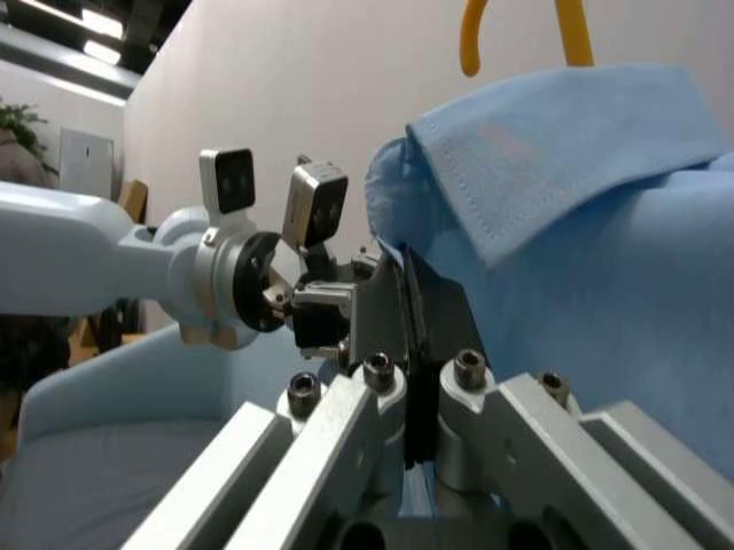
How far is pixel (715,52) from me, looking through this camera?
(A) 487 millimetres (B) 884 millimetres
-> A
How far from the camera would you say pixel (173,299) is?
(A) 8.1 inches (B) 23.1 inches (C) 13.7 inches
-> C
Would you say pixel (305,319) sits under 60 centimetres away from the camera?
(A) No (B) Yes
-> B
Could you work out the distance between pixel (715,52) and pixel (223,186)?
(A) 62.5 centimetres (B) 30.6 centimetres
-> A
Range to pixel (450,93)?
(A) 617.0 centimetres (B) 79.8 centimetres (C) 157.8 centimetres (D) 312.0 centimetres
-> B
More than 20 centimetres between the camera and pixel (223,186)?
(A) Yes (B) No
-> A
